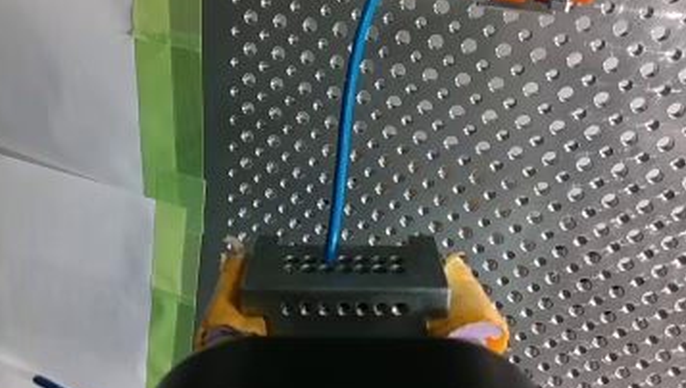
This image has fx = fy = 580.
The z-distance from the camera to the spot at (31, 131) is 45.9 centimeters.
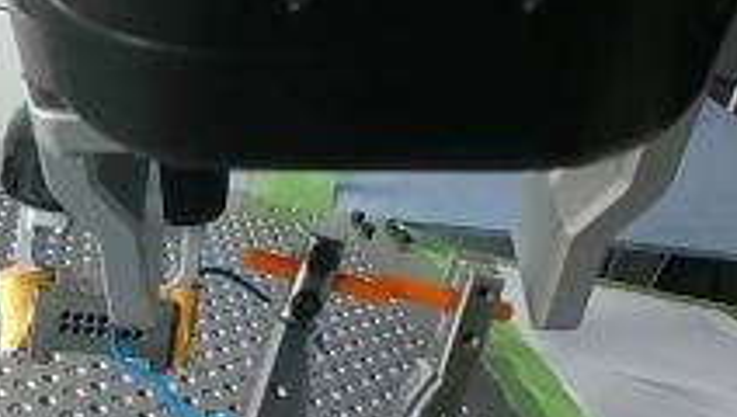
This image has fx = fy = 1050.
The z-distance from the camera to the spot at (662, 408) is 63.4 centimeters.
